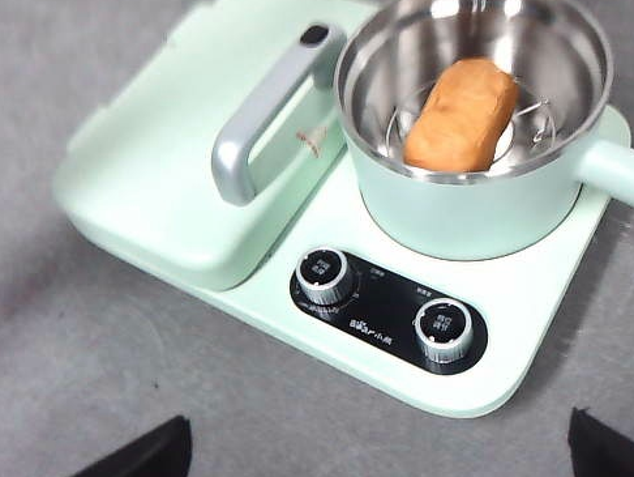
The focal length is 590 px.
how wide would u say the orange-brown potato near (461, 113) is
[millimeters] 46 mm
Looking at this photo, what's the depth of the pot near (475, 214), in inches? 13.2 in
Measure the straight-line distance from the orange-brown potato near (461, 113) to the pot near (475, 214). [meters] 0.057 m
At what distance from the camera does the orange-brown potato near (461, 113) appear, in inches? 12.9 in
